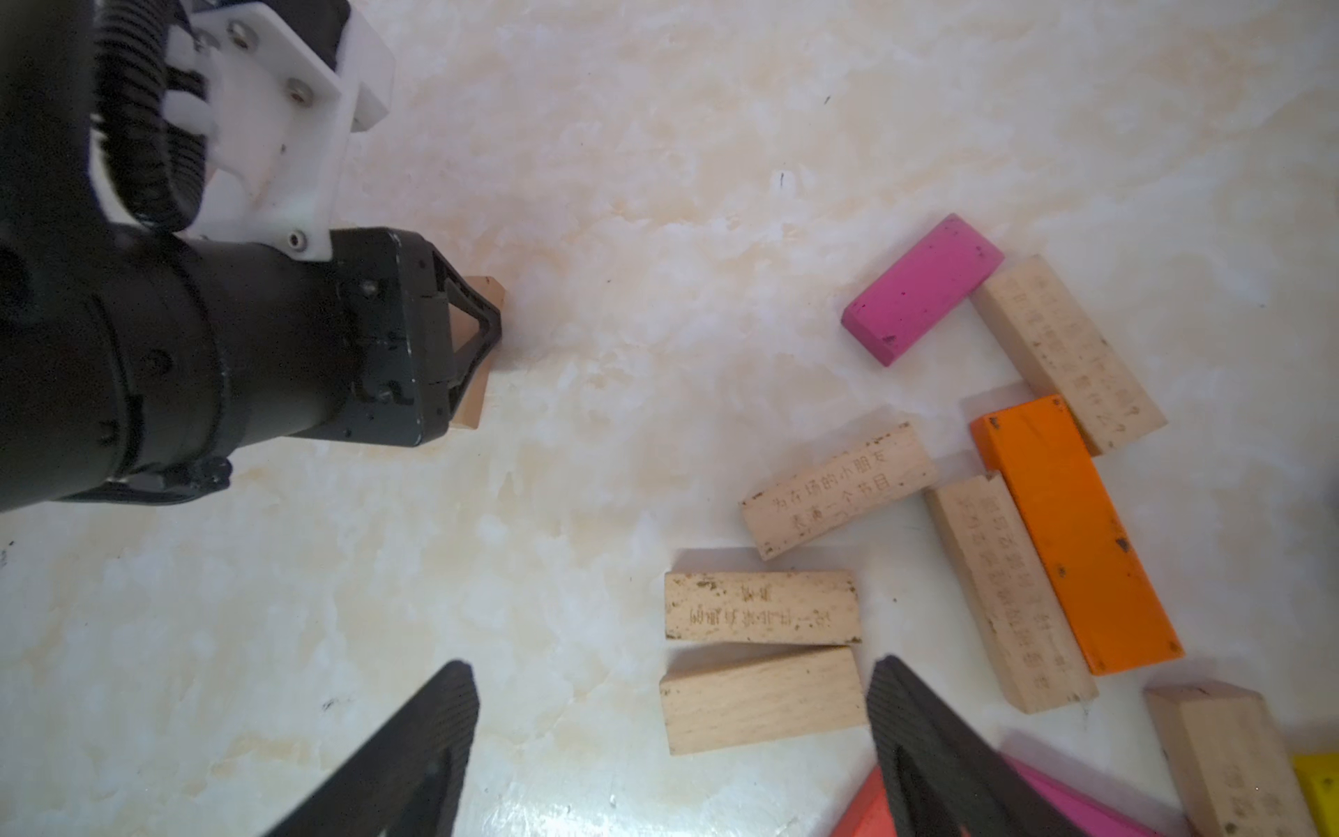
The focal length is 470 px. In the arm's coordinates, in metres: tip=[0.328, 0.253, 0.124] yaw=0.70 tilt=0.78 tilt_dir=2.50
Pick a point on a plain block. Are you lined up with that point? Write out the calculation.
Plain block: at (761, 700)
Spot straight below the gripper: (722, 631)
Error right in the image ≈ 0.014 m
Error up in the image ≈ -0.022 m
Image right, in the arm's axes = (cos(yaw), sin(yaw)) = (cos(0.70), sin(0.70)) = (0.765, 0.644)
Image up, in the arm's axes = (-sin(yaw), cos(yaw)) = (-0.644, 0.765)
Move = error right · image right + error up · image up = 0.014 · (0.765, 0.644) + (-0.022) · (-0.644, 0.765) = (0.025, -0.008) m
New position = tip + move = (0.328, 0.253) + (0.025, -0.008) = (0.353, 0.245) m
Length of the move = √(0.025² + (-0.008)²) = 0.026 m
Lined up (within 0.02 m)? 0.026 ≥ 0.02, so no
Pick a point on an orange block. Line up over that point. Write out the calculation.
Orange block: at (1072, 536)
Spot straight below the gripper: (722, 631)
Error right in the image ≈ 0.126 m
Error up in the image ≈ 0.034 m
Image right, in the arm's axes = (cos(yaw), sin(yaw)) = (cos(0.70), sin(0.70)) = (0.765, 0.644)
Image up, in the arm's axes = (-sin(yaw), cos(yaw)) = (-0.644, 0.765)
Move = error right · image right + error up · image up = 0.126 · (0.765, 0.644) + 0.034 · (-0.644, 0.765) = (0.074, 0.107) m
New position = tip + move = (0.328, 0.253) + (0.074, 0.107) = (0.402, 0.360) m
Length of the move = √(0.074² + 0.107²) = 0.130 m
Lined up already (within 0.02 m)? 0.130 ≥ 0.02, so no
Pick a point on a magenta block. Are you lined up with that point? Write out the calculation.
Magenta block: at (924, 286)
Spot straight below the gripper: (722, 631)
Error right in the image ≈ 0.090 m
Error up in the image ≈ 0.130 m
Image right, in the arm's axes = (cos(yaw), sin(yaw)) = (cos(0.70), sin(0.70)) = (0.765, 0.644)
Image up, in the arm's axes = (-sin(yaw), cos(yaw)) = (-0.644, 0.765)
Move = error right · image right + error up · image up = 0.090 · (0.765, 0.644) + 0.130 · (-0.644, 0.765) = (-0.015, 0.157) m
New position = tip + move = (0.328, 0.253) + (-0.015, 0.157) = (0.313, 0.410) m
Length of the move = √((-0.015)² + 0.157²) = 0.158 m
Lined up (within 0.02 m)? 0.158 ≥ 0.02, so no
